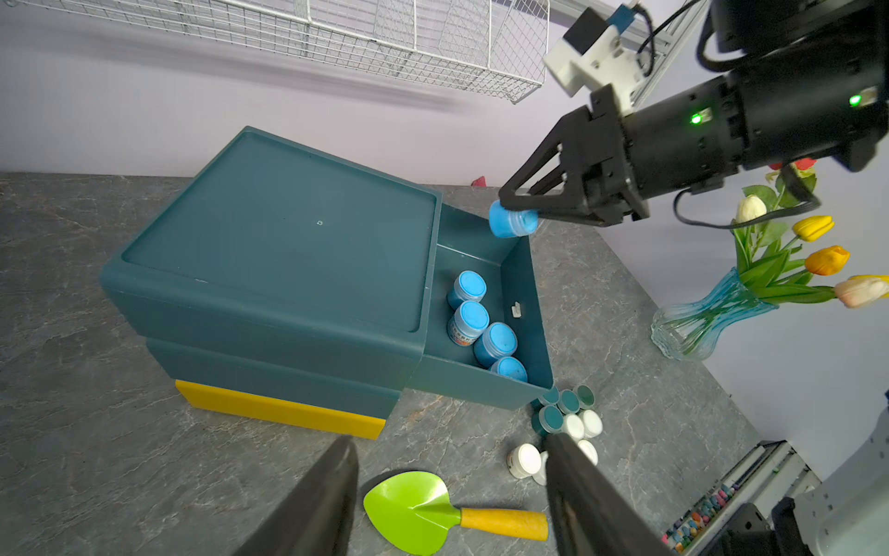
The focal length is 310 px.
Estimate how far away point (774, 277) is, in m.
0.508
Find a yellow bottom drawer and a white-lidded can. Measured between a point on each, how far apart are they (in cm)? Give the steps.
Yellow bottom drawer: pixel (211, 398), depth ≈ 31.1 cm
White-lidded can: pixel (523, 460), depth ≈ 39.5 cm
Difference in the image plane ≈ 34.8 cm
Depth difference = 39.5 - 31.1 = 8.4 cm
Distance = √(difference in the image plane² + depth difference²) = √(34.8² + 8.4²) = 35.8 cm
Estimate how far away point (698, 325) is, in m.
0.603
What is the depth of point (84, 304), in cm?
36.6
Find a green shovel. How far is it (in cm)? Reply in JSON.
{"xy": [409, 508], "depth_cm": 34.8}
